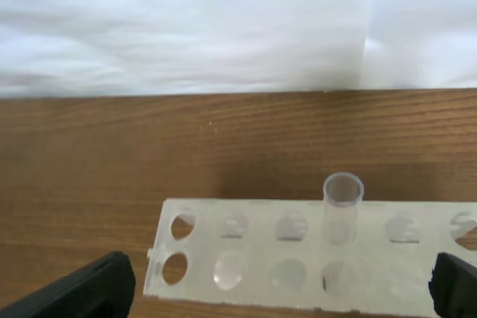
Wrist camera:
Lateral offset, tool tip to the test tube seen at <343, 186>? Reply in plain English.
Close to 0.028 m right.
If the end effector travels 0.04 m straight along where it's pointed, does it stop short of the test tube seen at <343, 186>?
Yes.
